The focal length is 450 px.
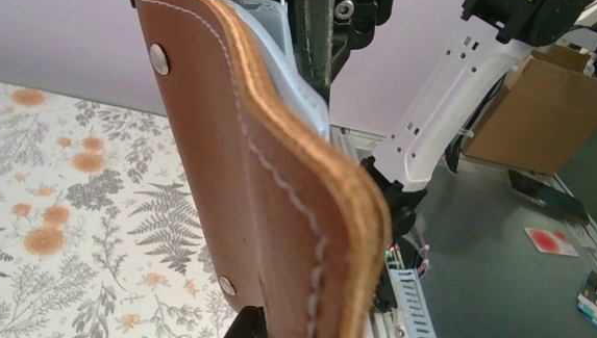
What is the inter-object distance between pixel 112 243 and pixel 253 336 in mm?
498

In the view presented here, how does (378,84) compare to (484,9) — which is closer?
(484,9)

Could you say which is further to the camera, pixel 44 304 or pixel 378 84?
pixel 378 84

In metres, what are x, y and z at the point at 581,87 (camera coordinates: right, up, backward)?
(0.533, 0.153, -0.871)

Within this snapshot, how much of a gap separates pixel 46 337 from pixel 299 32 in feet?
1.448

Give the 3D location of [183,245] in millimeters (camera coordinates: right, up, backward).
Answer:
(-143, -96, -555)

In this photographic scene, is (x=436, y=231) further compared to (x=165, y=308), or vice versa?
(x=436, y=231)

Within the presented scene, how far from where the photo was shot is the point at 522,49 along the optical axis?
434mm

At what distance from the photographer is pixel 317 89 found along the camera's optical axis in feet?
0.337

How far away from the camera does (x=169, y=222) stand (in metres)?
0.576

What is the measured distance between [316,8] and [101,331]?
0.438 meters

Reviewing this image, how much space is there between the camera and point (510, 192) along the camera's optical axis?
898 millimetres

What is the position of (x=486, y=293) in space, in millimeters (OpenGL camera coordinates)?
(269, -180, -659)

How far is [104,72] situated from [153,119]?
134mm

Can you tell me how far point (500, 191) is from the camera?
891 mm

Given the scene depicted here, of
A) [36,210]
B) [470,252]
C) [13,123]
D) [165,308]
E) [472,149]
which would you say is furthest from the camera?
[472,149]

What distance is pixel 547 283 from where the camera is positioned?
72.1 centimetres

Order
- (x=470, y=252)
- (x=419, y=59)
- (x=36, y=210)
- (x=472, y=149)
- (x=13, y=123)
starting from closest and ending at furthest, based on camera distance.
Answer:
(x=36, y=210), (x=13, y=123), (x=470, y=252), (x=419, y=59), (x=472, y=149)

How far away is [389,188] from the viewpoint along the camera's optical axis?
0.532 m

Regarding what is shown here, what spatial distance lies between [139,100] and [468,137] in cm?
64.8

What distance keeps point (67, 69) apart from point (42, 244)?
38.3cm

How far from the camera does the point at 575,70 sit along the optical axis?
0.932 meters

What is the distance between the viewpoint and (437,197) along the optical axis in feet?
2.658
